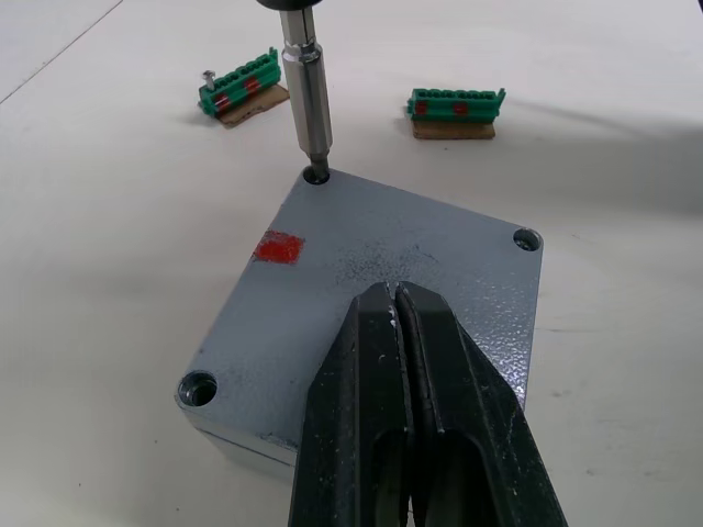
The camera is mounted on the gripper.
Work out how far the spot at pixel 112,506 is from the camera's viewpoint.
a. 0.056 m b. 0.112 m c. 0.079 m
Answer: b
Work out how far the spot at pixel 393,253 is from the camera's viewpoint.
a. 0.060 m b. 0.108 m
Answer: b
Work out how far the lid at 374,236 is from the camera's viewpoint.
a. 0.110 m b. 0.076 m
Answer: a
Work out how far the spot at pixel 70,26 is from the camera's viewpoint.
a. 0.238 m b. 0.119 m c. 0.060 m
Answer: a
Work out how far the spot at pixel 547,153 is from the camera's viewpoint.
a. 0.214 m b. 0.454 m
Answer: a
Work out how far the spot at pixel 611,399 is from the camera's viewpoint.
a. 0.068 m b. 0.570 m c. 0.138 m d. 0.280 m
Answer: c
